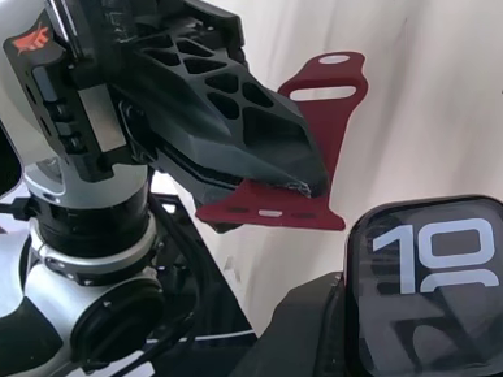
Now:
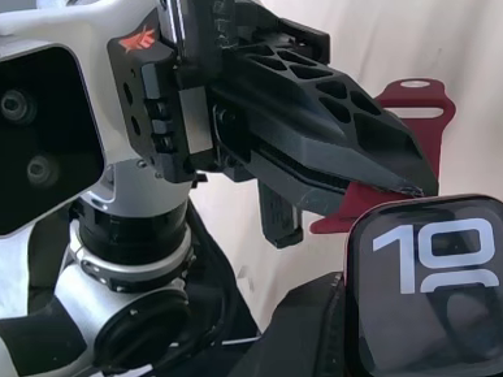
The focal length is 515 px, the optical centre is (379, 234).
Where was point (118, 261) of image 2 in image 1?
[83, 255]
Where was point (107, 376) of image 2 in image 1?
[87, 371]
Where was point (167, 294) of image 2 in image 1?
[139, 283]
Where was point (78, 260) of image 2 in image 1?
[42, 258]
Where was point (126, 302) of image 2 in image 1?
[98, 294]
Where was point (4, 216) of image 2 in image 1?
out of view
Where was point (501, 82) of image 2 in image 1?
[448, 54]
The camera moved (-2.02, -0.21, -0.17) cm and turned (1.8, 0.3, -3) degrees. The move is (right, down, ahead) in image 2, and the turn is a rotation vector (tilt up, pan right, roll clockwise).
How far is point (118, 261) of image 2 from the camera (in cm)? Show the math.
Same point in image 1: (83, 255)
Lens distortion: small
Without the rotation = (83, 255) rotated by (-1.8, -0.3, 3) degrees = (78, 256)
Parallax in x = 78 − 118 = -40 px
Pixels from centre = 78 − 379 = -301 px
Depth = (focal length × move right − pixels from centre × move ahead) / parallax = (515 × (-2.02) − (-301) × (-0.17)) / (-40) = (-1040.3 − 51.17) / (-40) = -1091.47 / (-40) = 27.3 cm
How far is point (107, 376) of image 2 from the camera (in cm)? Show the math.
Same point in image 1: (87, 371)
Lens distortion: small
Without the rotation = (87, 371) rotated by (-1.8, -0.3, 3) degrees = (74, 373)
Parallax in x = 74 − 107 = -33 px
Pixels from centre = 74 − 379 = -305 px
Depth = (focal length × move right − pixels from centre × move ahead) / parallax = (515 × (-2.02) − (-305) × (-0.17)) / (-33) = (-1040.3 − 51.85) / (-33) = -1092.15 / (-33) = 33.1 cm
